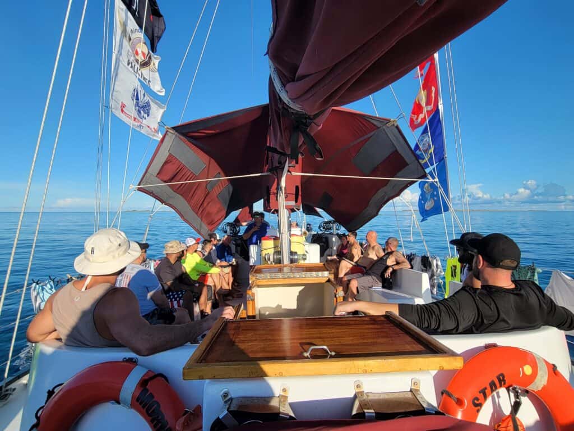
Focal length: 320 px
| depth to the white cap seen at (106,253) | 141.3 centimeters. |
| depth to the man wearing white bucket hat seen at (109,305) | 130.0 centimeters. |
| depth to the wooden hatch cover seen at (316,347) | 100.7 centimeters. |
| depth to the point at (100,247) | 141.1 centimeters. |
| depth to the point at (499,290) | 140.8 centimeters. |
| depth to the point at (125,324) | 127.9 centimeters. |
